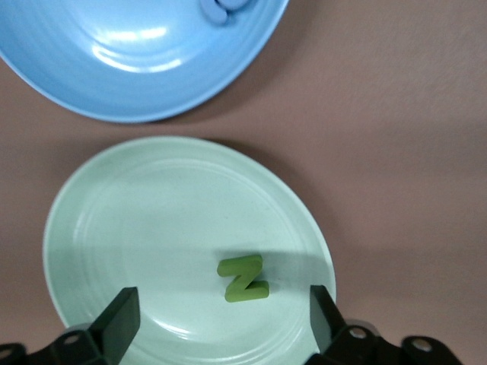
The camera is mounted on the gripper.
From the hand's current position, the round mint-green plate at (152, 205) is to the left.
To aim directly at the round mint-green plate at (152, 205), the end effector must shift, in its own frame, up.
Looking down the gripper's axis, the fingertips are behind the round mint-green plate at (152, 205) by 1.8 inches.
